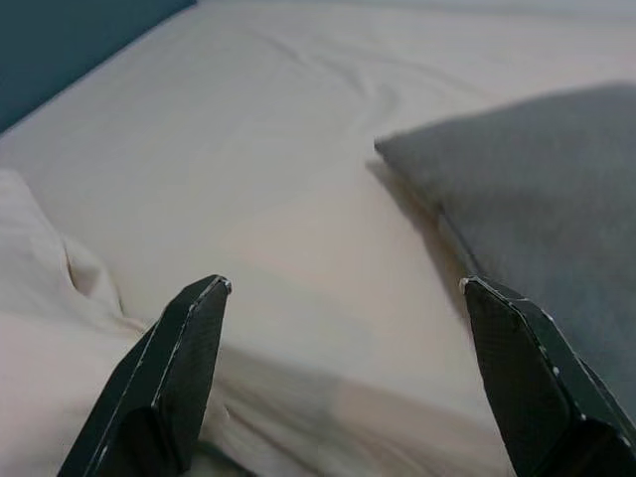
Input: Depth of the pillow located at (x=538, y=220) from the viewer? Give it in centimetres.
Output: 28.7 centimetres.
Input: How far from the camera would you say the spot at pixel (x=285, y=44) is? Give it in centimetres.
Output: 78.0 centimetres.
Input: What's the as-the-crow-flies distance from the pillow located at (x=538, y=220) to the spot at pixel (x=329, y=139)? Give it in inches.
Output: 11.8 inches.
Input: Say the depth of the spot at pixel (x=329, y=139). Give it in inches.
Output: 20.6 inches.
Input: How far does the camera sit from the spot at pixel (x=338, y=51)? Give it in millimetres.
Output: 742 millimetres.
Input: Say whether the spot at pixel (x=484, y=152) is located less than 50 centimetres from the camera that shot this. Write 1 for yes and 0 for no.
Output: 1
